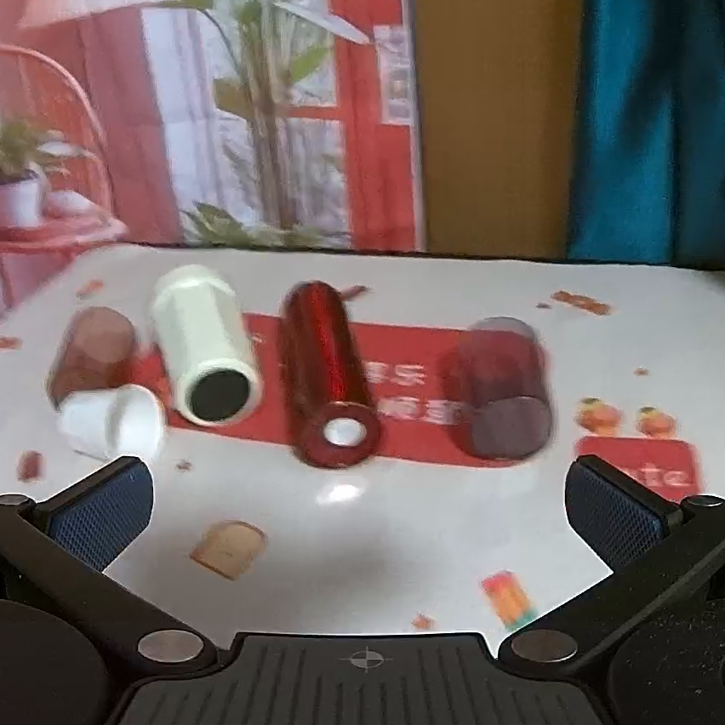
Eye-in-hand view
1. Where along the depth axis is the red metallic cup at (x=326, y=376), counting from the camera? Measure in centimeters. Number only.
47.1
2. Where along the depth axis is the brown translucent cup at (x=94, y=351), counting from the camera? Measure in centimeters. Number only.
52.2
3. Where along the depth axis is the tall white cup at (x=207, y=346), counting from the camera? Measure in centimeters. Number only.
49.0
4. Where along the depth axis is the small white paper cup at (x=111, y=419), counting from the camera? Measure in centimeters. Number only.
45.5
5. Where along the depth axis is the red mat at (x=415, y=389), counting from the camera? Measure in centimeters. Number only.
53.5
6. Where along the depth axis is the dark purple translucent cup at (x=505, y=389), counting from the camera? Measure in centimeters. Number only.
43.0
